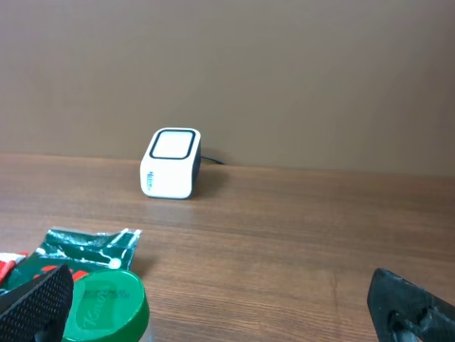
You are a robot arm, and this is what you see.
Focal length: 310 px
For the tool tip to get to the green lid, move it 79 millimetres left, 111 millimetres down and 79 millimetres forward.
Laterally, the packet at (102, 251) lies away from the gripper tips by 142 millimetres left.
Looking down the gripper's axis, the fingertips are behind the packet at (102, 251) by 219 millimetres.
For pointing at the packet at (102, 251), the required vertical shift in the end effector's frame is down.
